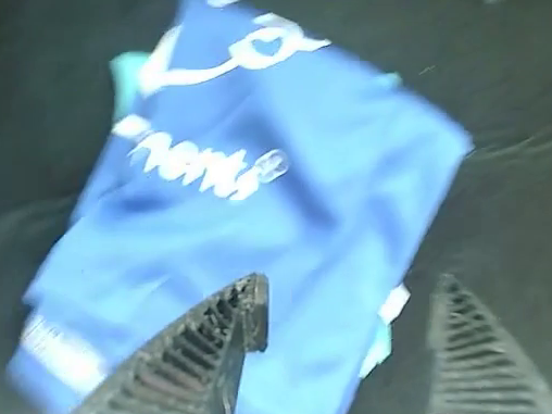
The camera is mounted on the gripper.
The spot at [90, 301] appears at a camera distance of 0.21 meters.
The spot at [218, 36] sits 0.23 meters from the camera.
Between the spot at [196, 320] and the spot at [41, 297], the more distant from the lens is the spot at [41, 297].
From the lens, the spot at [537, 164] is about 0.32 meters away.
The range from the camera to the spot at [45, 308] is 0.22 meters.
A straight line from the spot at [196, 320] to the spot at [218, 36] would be 0.16 meters long.
